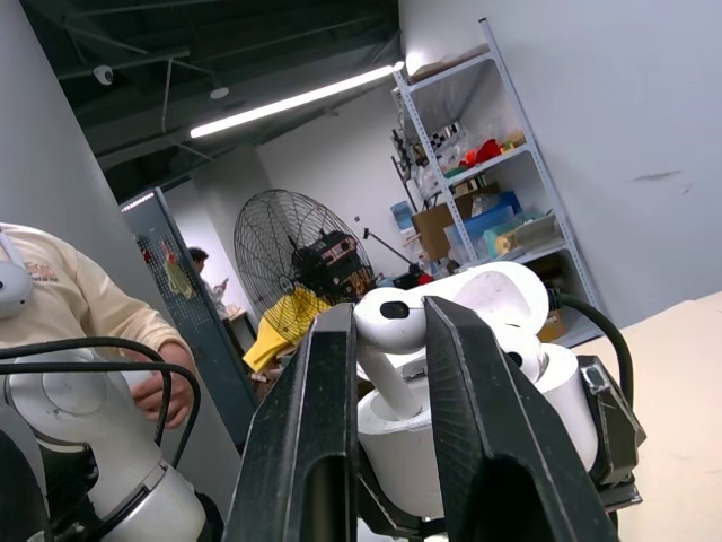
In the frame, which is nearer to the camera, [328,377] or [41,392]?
[328,377]

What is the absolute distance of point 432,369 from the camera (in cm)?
8.8

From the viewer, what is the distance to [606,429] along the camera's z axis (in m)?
0.11

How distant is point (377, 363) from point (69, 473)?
0.738 ft

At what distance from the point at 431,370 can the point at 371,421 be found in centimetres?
3.6

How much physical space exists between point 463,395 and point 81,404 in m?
0.25

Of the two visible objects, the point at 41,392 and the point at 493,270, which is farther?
the point at 41,392

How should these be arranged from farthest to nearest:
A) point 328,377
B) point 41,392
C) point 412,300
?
1. point 41,392
2. point 412,300
3. point 328,377

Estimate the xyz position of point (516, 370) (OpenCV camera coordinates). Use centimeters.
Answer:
(2.5, 1.6, 7.0)

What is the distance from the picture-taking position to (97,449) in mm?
249

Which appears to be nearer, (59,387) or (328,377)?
(328,377)

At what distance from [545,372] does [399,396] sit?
4.0 cm

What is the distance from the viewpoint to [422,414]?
0.11m

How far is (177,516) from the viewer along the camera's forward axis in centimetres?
27.2

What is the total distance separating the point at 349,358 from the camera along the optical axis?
0.07 meters

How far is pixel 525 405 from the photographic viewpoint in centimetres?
6.4

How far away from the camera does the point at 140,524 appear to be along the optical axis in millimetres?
255

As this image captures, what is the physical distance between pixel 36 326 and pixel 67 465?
57.8cm

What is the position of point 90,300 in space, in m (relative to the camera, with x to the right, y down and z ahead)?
(-0.527, 0.060, 0.871)

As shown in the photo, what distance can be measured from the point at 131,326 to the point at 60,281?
0.16 meters

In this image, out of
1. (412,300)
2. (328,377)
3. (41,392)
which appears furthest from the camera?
(41,392)

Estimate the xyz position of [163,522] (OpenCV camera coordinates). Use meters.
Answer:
(-0.117, 0.152, 0.265)

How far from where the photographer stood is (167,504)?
271mm
